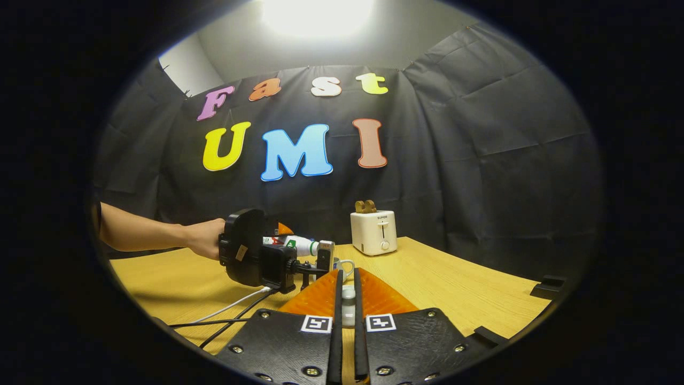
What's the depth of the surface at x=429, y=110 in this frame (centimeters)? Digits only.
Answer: 71.8
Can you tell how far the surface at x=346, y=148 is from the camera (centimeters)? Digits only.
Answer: 82.8
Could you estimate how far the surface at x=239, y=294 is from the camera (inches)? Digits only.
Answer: 10.5
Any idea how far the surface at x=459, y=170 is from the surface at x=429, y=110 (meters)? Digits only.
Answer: 0.423
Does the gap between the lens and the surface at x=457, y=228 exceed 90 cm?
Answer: no
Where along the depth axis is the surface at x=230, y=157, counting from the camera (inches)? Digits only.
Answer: 29.7
